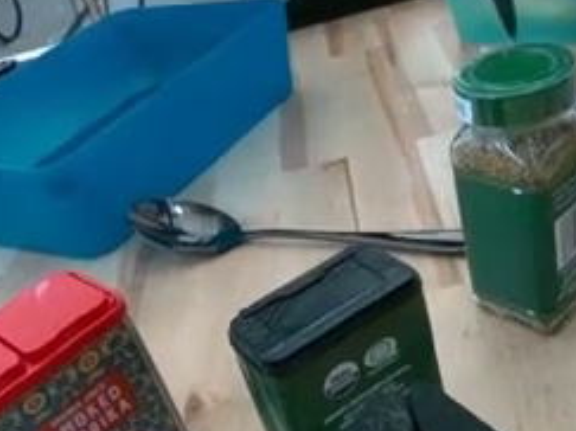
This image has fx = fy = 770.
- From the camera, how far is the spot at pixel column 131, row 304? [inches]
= 16.3
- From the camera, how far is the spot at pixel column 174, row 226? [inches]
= 17.4
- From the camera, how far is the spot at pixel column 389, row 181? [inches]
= 17.8
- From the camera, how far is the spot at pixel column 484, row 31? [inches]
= 22.8
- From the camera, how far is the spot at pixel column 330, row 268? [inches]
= 9.7
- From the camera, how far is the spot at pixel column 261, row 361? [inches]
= 8.7
